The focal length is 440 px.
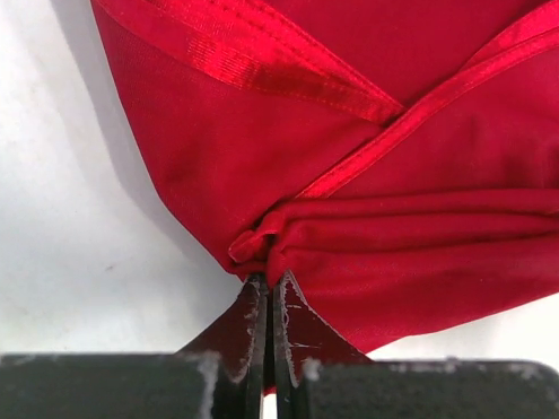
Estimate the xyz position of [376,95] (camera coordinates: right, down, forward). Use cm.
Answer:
(3.6, -4.3, 16.7)

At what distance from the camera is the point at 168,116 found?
0.134m

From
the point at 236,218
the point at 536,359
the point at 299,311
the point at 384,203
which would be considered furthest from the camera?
the point at 536,359

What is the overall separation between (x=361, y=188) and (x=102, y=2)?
0.106 m

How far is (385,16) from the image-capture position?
0.549 feet

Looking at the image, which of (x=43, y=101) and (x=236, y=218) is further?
(x=236, y=218)

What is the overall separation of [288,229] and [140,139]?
0.190 feet

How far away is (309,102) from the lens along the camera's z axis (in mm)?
157

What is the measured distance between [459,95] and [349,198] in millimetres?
67

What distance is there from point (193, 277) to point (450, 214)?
0.109 meters

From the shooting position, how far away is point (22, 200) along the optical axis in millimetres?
123

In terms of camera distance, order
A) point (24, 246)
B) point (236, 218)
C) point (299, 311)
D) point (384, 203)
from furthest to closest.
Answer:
point (384, 203) → point (236, 218) → point (24, 246) → point (299, 311)

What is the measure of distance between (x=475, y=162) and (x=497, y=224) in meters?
0.029

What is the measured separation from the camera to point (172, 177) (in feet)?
0.450

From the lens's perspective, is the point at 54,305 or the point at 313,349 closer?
the point at 313,349

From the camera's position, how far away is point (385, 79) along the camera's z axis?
17.1 centimetres

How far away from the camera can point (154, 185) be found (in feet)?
0.448

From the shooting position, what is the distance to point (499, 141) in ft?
0.633

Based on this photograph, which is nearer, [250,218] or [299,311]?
[299,311]

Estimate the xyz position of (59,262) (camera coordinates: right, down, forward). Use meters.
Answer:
(-0.065, 0.016, 0.129)

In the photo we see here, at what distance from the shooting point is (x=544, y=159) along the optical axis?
0.203 meters

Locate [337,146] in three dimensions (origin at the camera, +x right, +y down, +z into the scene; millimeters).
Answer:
(21, -23, 163)

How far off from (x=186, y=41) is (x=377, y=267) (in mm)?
106
